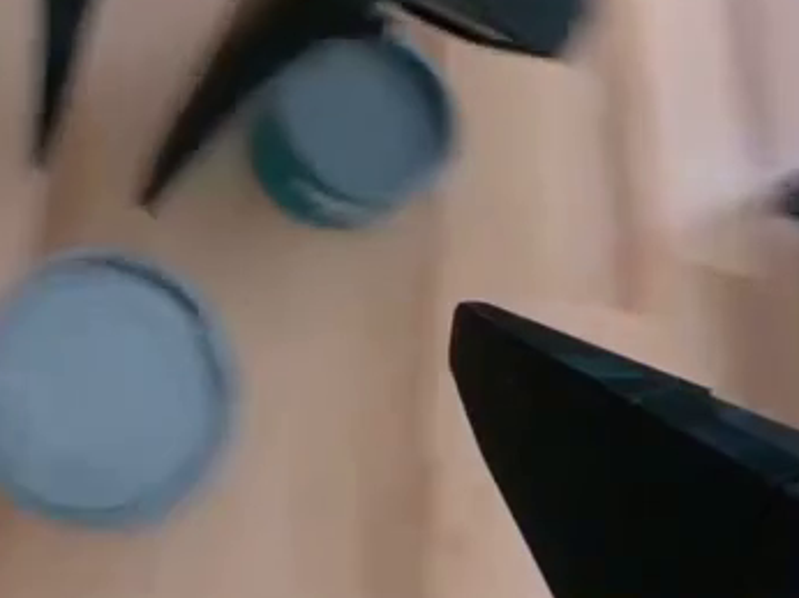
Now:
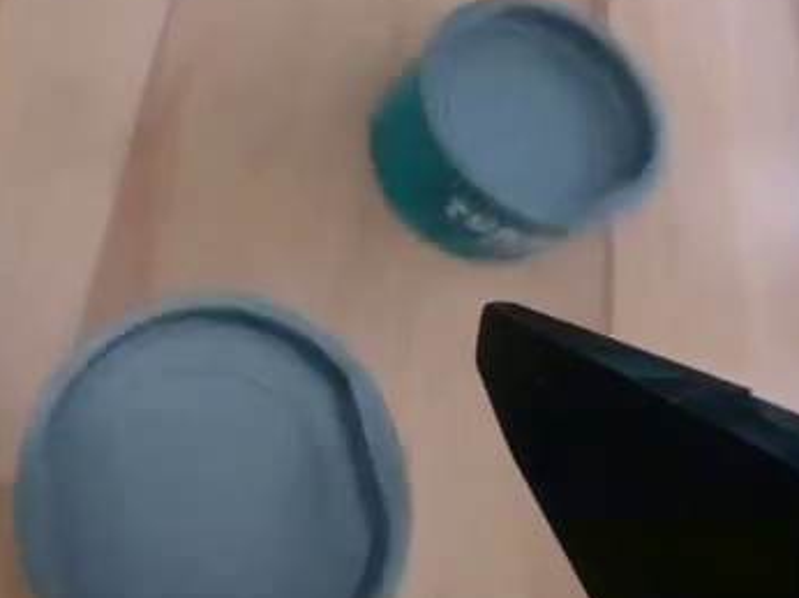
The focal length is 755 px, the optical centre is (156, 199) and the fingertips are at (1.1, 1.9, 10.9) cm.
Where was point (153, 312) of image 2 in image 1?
[50, 261]
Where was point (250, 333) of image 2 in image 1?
[126, 279]
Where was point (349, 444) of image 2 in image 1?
[197, 354]
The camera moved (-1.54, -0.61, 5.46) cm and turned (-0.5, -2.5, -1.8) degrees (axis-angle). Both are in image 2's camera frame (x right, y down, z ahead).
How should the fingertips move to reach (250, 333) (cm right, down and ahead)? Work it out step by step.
In image 1: (126, 279)
Lens distortion: small
Without the rotation = (126, 279) rotated by (0.5, 2.5, 1.8) degrees = (157, 272)
Disparity in x = 157 − 250 = -93 px
Pixels from centre = 157 − 156 = 1 px
Depth = (focal length × move right − pixels from centre × move ahead) ÷ disparity = (755 × (-1.54) − 1 × 5.46) ÷ (-93) = (-1162.7 − 5.46) ÷ (-93) = -1168.16 ÷ (-93) = 12.6 cm
Right of the camera = (x − centre x) × depth ÷ focal length = (250 − 156) × 12.6 ÷ 755 = 1.6 cm
Down from the camera = (y − centre y) × depth ÷ focal length = (333 − 199) × 12.6 ÷ 755 = 2.2 cm
From the fingertips = (right, down, depth) − fingertips = (1.6, 2.2, 12.6) − (1.1, 1.9, 10.9) = (0.5, 0.3, 1.7) cm
Between the fingers? maybe
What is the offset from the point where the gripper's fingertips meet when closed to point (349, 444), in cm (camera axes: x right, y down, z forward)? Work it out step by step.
In image 1: (197, 354)
Lens distortion: small
Without the rotation = (197, 354) rotated by (0.5, 2.5, 1.8) degrees = (225, 349)
Disparity in x = 225 − 349 = -124 px
Pixels from centre = 225 − 156 = 69 px
Depth = (focal length × move right − pixels from centre × move ahead) ÷ disparity = (755 × (-1.54) − 69 × 5.46) ÷ (-124) = (-1162.7 − 376.74) ÷ (-124) = -1539.44 ÷ (-124) = 12.4 cm
Right of the camera = (x − centre x) × depth ÷ focal length = (349 − 156) × 12.4 ÷ 755 = 3.2 cm
Down from the camera = (y − centre y) × depth ÷ focal length = (444 − 199) × 12.4 ÷ 755 = 4.0 cm
From the fingertips = (right, down, depth) − fingertips = (3.2, 4.0, 12.4) − (1.1, 1.9, 10.9) = (2.1, 2.1, 1.5) cm
Between the fingers? no
